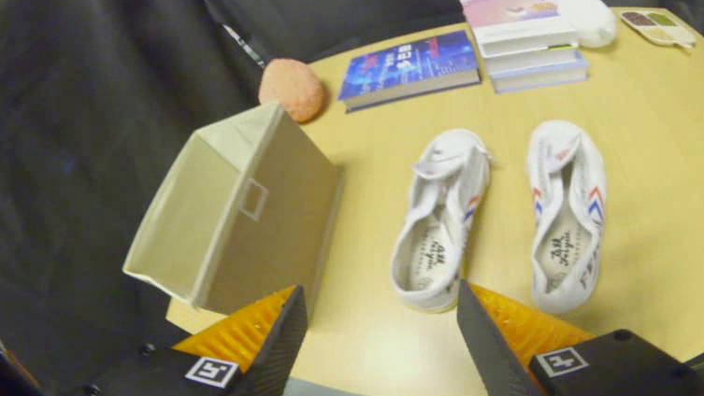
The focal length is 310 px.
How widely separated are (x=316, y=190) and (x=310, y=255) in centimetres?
9.5

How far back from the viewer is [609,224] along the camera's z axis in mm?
232

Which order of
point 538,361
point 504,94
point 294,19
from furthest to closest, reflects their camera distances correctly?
1. point 294,19
2. point 504,94
3. point 538,361

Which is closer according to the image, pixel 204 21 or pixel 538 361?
pixel 538 361

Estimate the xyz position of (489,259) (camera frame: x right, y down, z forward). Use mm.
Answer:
(136, 73, 280)

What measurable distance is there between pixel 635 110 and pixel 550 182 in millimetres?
253

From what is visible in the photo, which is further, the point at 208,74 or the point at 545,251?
the point at 208,74

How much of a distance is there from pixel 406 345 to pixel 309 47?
34.79 inches

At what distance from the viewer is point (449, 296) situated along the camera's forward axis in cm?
24.5

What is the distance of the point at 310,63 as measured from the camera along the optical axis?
79.3 centimetres

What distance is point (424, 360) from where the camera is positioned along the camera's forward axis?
0.810 feet

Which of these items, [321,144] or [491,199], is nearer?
[491,199]

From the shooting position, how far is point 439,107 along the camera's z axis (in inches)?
17.57

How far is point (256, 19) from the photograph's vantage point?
720 millimetres

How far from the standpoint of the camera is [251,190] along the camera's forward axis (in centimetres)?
29.6

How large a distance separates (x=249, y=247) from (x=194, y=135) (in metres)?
0.251

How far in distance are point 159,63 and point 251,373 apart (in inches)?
33.70

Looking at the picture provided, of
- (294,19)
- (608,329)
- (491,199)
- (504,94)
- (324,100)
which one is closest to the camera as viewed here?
(608,329)

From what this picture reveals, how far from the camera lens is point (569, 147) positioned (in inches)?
8.75

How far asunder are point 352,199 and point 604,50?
54.4cm

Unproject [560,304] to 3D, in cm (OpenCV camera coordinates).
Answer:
(15.4, 9.8, 18.0)

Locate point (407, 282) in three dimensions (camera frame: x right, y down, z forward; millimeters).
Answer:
(48, 89, 265)

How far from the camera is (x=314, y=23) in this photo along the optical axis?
0.730 meters
